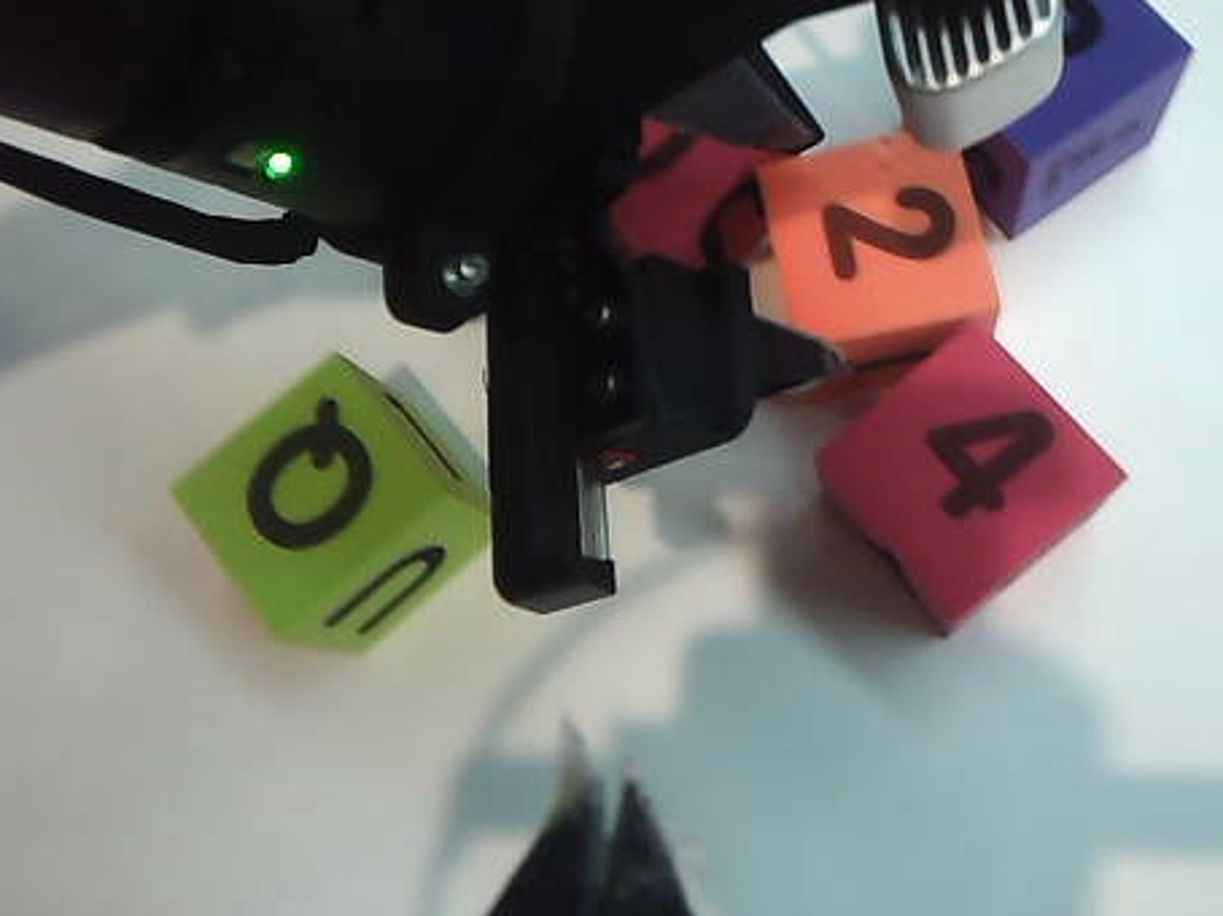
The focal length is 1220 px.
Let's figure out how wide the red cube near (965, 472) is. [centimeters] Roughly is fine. I'd put it at 5 cm.
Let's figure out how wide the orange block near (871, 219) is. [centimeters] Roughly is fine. I'd put it at 5 cm.
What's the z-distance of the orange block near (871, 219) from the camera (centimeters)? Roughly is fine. I'd estimate 30 cm.
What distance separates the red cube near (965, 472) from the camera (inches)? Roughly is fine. 11 in from the camera.
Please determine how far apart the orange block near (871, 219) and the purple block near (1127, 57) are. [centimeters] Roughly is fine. Somewhere around 8 cm.
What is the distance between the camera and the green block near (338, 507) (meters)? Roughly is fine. Somewhere near 0.29 m.
